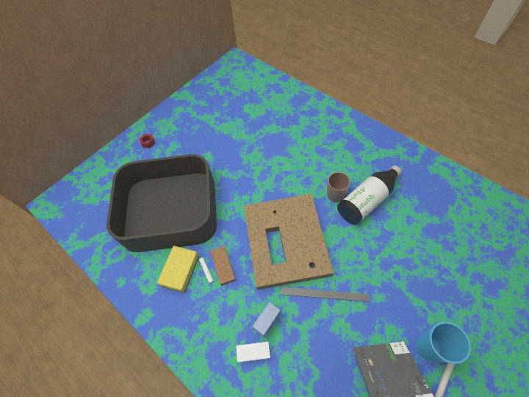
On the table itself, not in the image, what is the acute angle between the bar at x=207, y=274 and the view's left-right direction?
~63°

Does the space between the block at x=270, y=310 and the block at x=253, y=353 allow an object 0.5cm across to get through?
yes

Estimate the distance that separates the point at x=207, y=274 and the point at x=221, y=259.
~4.9cm

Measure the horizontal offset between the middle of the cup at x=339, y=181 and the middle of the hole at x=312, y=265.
~21.5cm

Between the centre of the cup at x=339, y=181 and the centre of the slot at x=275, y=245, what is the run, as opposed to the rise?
~22.0cm

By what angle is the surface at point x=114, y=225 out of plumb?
~0°

